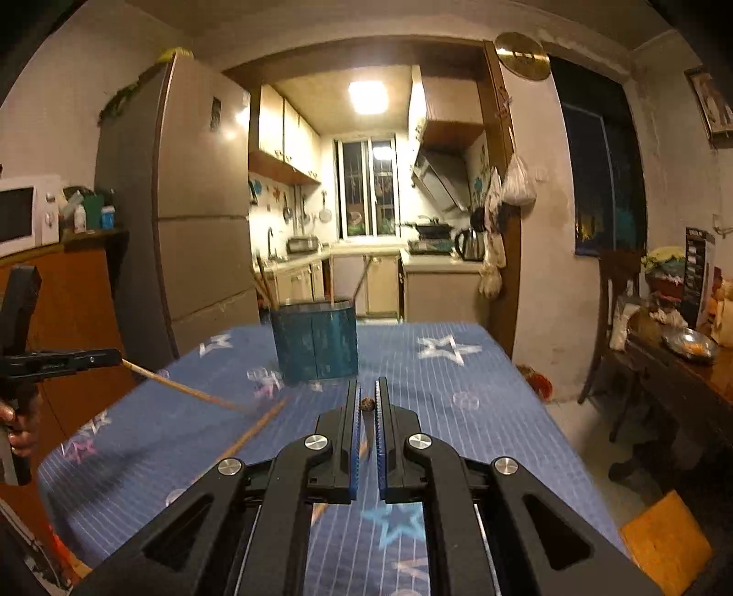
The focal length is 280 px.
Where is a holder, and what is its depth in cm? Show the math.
Pixel: (315, 340)
Opposite edges: (275, 346), (357, 337)
Span in the image = sqrt((357 - 275)^2 + (346 - 337)^2) = 82 px
Real span ≈ 14.7 cm
Depth = focal length * real span / span in the image = 280 * 14.7 / 82 = 50.2 cm
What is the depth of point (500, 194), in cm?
120.1
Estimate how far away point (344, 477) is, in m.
0.070
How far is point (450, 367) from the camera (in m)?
0.523
